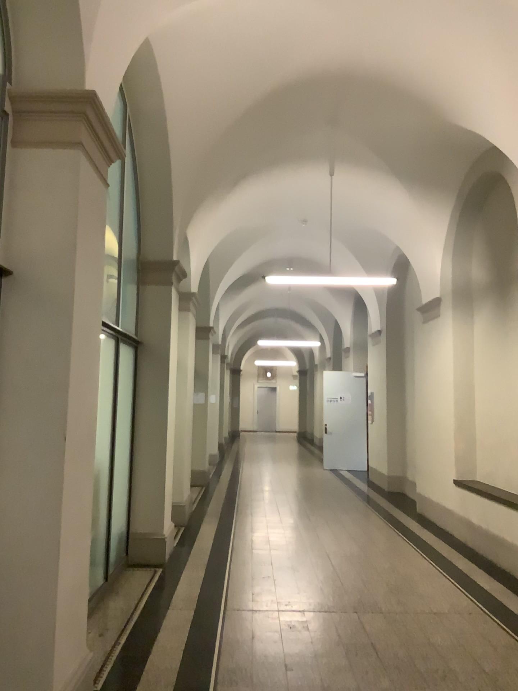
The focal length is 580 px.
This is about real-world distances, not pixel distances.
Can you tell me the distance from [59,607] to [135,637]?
1.47 metres

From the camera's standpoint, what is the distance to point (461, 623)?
4168mm

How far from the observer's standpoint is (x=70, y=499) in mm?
2643

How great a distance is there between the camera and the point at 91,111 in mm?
2859

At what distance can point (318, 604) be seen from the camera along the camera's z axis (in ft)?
14.6

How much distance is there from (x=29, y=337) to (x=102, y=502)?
2.37m

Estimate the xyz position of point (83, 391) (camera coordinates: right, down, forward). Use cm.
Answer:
(-83, 25, 275)

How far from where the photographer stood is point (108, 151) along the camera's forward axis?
3076 millimetres

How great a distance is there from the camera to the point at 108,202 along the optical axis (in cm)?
331

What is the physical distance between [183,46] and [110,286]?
2006 millimetres

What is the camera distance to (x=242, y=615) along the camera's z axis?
165 inches

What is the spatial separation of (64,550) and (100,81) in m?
2.27

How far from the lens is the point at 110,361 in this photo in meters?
4.86

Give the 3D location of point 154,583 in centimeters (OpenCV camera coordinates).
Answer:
(-86, 203, 479)

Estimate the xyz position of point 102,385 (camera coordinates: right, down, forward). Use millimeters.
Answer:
(-1285, 397, 4773)

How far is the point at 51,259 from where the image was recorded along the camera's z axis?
107 inches

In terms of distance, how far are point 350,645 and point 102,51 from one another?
3805 mm
